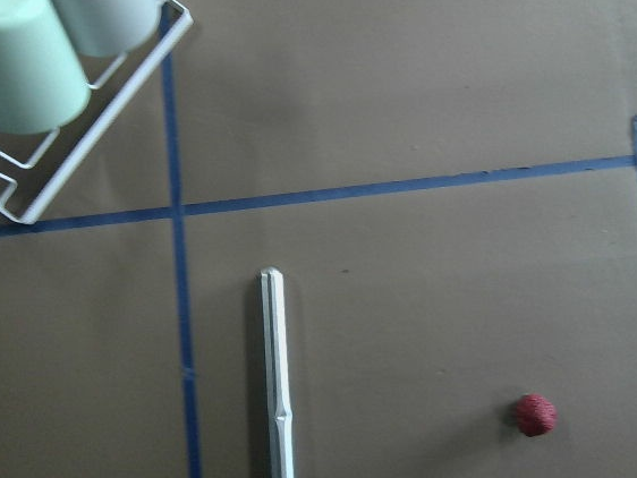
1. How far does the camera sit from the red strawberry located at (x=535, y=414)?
~39.5 cm
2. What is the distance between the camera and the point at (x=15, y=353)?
~43.2 cm
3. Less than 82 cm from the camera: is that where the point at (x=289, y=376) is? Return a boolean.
true
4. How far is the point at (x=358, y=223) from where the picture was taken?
~44.2 cm
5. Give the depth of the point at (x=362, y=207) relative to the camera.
~44.4 cm
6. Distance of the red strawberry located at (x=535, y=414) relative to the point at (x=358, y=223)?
~20.2 cm
